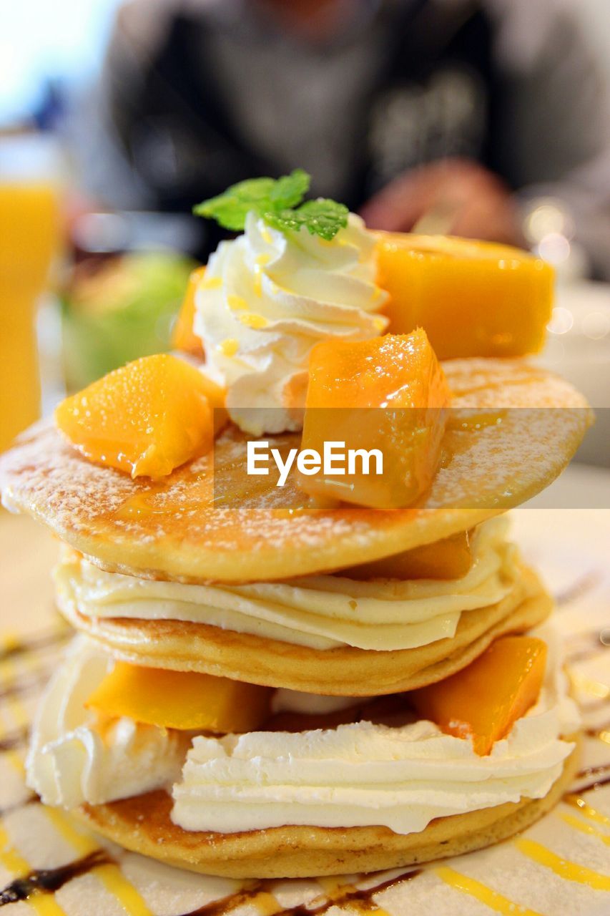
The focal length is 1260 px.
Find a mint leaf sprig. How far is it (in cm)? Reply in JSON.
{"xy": [277, 205], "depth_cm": 26.9}
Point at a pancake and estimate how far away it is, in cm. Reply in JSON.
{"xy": [310, 841], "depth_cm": 23.8}
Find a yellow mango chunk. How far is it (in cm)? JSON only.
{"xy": [180, 700], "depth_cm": 25.0}
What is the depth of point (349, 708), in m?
0.262
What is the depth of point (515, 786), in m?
0.247
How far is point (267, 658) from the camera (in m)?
0.239
